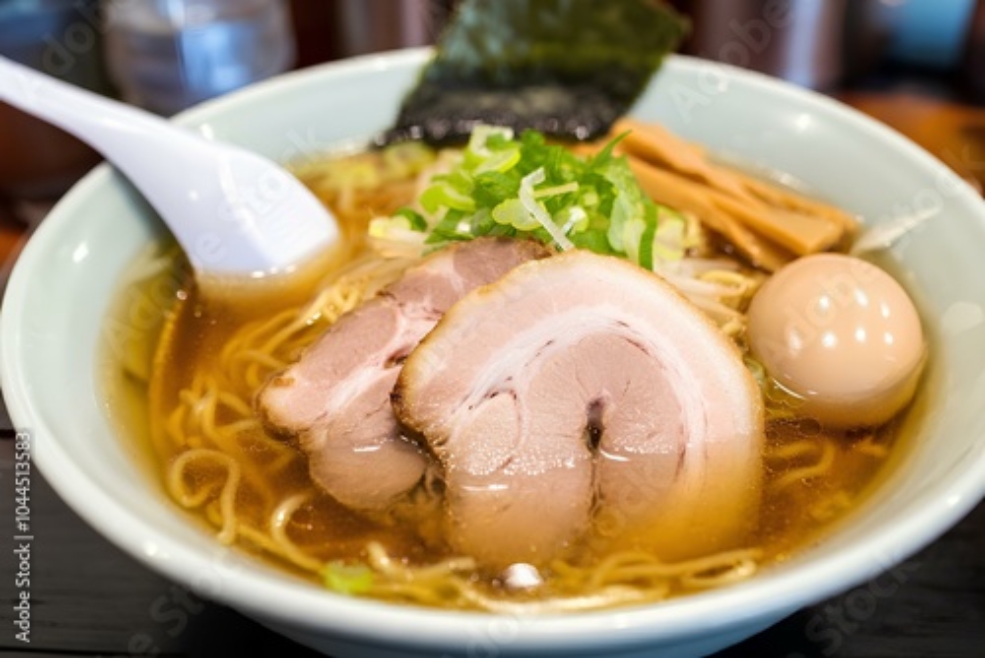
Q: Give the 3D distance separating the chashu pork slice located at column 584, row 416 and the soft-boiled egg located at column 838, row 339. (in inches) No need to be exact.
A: 3 in
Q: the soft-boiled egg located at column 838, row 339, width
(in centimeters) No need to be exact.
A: 4 cm
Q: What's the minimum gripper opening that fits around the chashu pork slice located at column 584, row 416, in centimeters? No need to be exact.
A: 8 cm
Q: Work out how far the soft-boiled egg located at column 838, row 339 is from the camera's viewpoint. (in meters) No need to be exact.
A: 0.36 m
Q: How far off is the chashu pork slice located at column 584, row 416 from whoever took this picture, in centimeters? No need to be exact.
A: 33 cm
